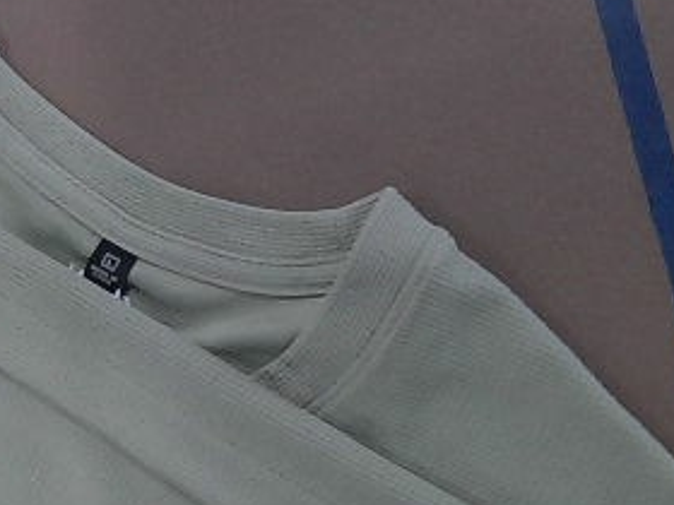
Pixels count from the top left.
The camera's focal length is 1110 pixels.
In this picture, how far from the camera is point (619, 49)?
0.334 meters.
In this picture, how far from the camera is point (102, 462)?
0.357 meters.
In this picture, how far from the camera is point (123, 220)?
0.361 meters.
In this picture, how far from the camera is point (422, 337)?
0.339 meters.
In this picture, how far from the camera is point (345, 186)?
0.347 meters.
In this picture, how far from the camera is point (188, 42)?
0.359 meters.
